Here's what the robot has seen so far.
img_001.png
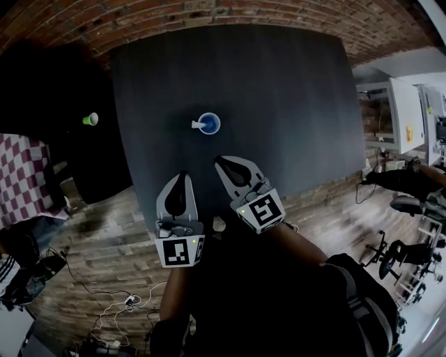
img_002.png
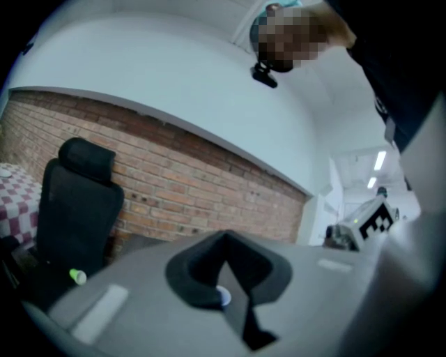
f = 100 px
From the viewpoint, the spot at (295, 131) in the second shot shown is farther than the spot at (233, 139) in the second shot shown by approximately 0.397 m.
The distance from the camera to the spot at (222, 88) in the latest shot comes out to 0.572 m.
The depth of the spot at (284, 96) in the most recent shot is 0.954 m.
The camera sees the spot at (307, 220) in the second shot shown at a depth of 1.185 m.
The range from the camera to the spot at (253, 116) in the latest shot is 0.677 m.
